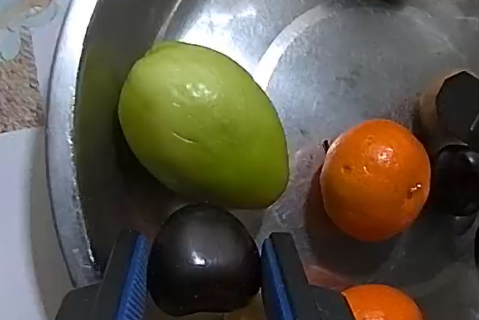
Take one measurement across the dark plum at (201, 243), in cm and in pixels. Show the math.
Physical size ≈ 2.6 cm
Edges: (199, 204), (206, 312)
Size in the image = sqrt((206 - 199)^2 + (312 - 204)^2) = 108 px
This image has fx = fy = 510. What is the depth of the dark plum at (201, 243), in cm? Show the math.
Depth = focal length * physical size / size in the image = 510 * 2.6 / 108 = 12.3 cm
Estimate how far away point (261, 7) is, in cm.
17.6
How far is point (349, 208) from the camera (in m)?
0.144
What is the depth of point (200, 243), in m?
0.115
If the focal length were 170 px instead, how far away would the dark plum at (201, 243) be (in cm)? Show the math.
Depth = focal length * physical size / size in the image = 170 * 2.6 / 108 = 4.1 cm
